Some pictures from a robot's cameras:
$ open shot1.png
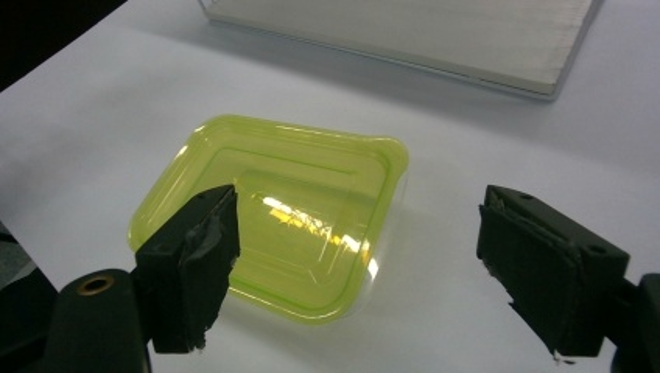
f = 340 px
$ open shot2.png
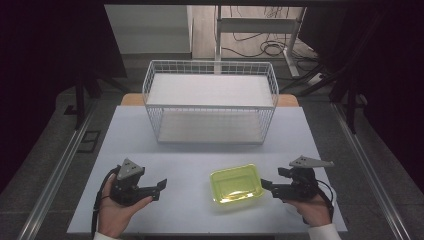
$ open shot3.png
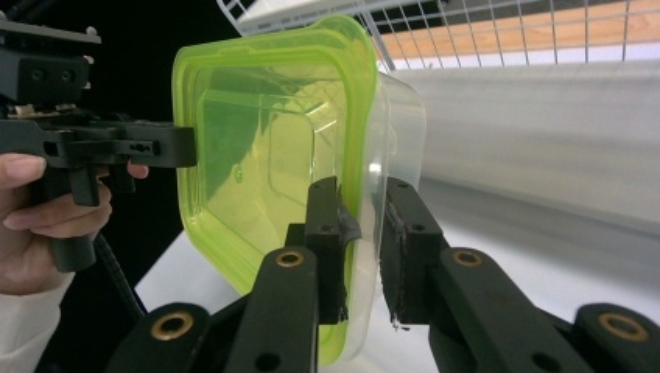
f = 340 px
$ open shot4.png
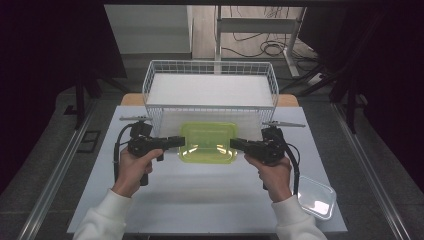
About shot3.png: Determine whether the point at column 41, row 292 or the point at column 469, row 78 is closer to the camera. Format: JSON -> {"result": "point at column 41, row 292"}
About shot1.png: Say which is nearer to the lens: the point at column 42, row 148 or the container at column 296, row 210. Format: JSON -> {"result": "container at column 296, row 210"}
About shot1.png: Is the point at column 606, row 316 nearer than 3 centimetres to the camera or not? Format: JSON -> {"result": false}
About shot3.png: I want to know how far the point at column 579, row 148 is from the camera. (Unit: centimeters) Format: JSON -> {"result_cm": 27.1}
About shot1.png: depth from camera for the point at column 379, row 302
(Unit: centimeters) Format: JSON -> {"result_cm": 20.1}
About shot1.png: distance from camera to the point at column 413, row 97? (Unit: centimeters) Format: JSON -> {"result_cm": 28.0}
